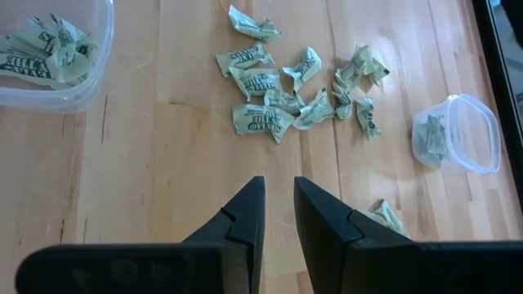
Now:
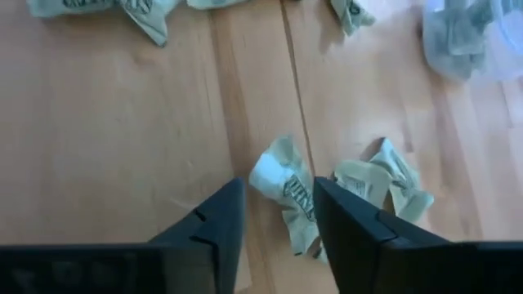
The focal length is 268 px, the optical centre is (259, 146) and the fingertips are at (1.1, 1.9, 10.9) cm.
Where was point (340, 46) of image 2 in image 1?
[362, 145]
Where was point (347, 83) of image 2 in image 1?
[365, 166]
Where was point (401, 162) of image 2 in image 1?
[392, 215]
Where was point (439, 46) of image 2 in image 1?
[421, 146]
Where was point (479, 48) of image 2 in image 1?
[444, 150]
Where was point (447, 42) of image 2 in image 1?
[426, 144]
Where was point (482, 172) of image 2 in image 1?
[446, 228]
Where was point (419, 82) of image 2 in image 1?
[407, 166]
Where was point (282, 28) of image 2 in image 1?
[332, 133]
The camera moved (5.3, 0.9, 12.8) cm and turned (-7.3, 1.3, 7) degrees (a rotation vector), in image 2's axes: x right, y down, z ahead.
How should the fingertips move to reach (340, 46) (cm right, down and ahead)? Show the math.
In image 1: (362, 145)
Lens distortion: small
Corrected for the turn = (362, 145) rotated by (7.3, -1.3, -7) degrees = (353, 99)
Disparity in y = 99 - 46 = 53 px
Pixels from centre = 99 - 146 = -47 px
Depth = (focal length * move down - pixels from centre * move ahead) / disparity = (268 * 0.9 - (-47) * 12.8) / 53 = (241.2 - (-601.6)) / 53 = 842.8 / 53 = 15.9 cm
Right of the camera = (x - centre x) * depth / focal length = (340 - 259) * 15.9 / 268 = 4.8 cm
Down from the camera = (y - centre y) * depth / focal length = (46 - 146) * 15.9 / 268 = -5.9 cm
From the fingertips = (right, down, depth) - fingertips = (4.8, -5.9, 15.9) - (1.1, 1.9, 10.9) = (3.7, -7.8, 5.0) cm
Would closing now pinch that exact spot? no
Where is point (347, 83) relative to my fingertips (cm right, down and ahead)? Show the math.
In image 1: (365, 166)
Lens distortion: small
Corrected for the turn = (365, 166) rotated by (7.3, -1.3, -7) degrees = (358, 119)
Disparity in y = 119 - 83 = 36 px
Pixels from centre = 119 - 146 = -27 px
Depth = (focal length * move down - pixels from centre * move ahead) / disparity = (268 * 0.9 - (-27) * 12.8) / 36 = (241.2 - (-345.6)) / 36 = 586.8 / 36 = 16.3 cm
Right of the camera = (x - centre x) * depth / focal length = (347 - 259) * 16.3 / 268 = 5.4 cm
Down from the camera = (y - centre y) * depth / focal length = (83 - 146) * 16.3 / 268 = -3.8 cm
From the fingertips = (right, down, depth) - fingertips = (5.4, -3.8, 16.3) - (1.1, 1.9, 10.9) = (4.3, -5.7, 5.4) cm
Would closing now pinch that exact spot? no
